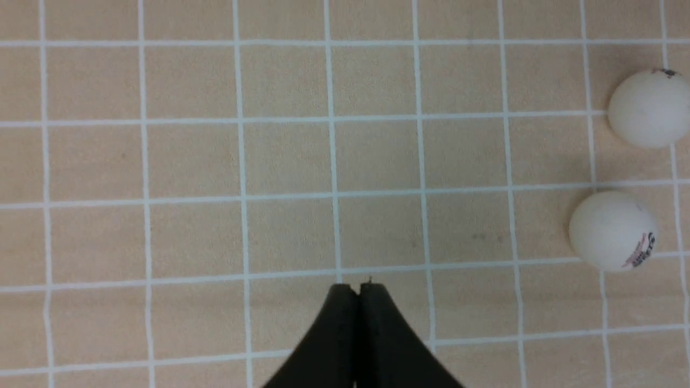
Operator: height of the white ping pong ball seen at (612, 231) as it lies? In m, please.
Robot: 0.041
